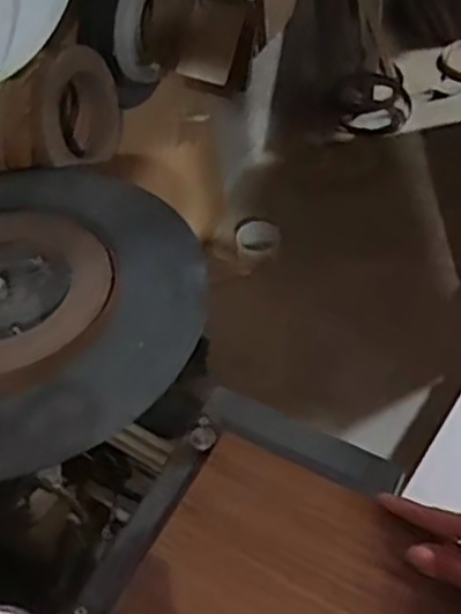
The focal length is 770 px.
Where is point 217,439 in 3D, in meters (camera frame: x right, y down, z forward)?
(-0.013, 0.123, 0.741)

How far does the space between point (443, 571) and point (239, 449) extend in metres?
0.199

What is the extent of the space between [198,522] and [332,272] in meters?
1.335

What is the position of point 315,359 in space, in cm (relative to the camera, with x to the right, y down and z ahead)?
(21.1, 12.5, 194.7)

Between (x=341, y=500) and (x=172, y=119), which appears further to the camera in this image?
(x=172, y=119)

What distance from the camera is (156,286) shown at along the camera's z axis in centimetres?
90.0

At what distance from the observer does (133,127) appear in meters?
1.521

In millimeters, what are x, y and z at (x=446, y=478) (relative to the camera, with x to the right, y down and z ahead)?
(375, 293, 1400)

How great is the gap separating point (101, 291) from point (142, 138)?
768 mm

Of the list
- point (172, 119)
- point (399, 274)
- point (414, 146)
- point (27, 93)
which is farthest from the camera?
point (414, 146)

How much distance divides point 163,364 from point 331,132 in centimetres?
140.9

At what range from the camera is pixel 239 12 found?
1.531 metres

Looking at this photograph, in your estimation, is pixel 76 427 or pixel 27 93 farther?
pixel 27 93

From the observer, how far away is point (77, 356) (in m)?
0.823

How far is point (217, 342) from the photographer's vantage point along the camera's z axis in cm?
189.4

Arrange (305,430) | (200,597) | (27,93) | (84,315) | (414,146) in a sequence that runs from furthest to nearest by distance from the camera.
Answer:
(414,146) > (27,93) > (84,315) > (305,430) > (200,597)

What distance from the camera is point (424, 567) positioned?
2.097 ft

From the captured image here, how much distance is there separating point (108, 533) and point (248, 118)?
1098mm

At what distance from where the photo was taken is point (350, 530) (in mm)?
674

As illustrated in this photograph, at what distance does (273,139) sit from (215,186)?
10.42 inches

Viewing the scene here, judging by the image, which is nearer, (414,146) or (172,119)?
(172,119)

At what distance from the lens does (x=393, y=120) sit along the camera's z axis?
2244 mm

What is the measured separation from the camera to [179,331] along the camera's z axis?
868mm
